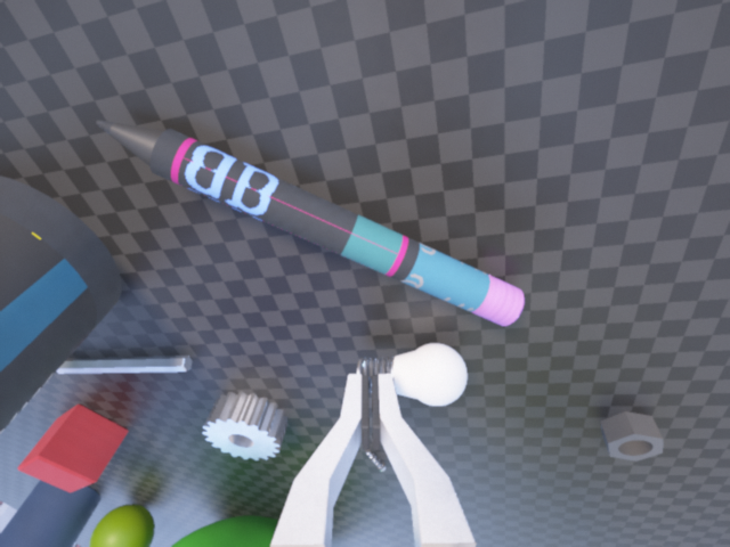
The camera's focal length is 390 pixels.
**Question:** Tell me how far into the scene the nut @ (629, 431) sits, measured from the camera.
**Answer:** 15.7 cm

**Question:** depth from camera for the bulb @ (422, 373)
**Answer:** 13.7 cm

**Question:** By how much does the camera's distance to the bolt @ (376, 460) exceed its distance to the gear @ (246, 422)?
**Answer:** 2.9 cm

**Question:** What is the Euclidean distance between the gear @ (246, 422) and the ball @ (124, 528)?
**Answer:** 20.0 cm

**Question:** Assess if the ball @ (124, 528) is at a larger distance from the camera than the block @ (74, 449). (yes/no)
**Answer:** yes

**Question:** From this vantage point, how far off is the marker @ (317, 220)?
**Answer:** 10.9 cm

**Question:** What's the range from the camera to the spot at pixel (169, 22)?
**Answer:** 9.4 cm

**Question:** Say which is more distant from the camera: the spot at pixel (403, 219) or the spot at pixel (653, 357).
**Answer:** the spot at pixel (653, 357)

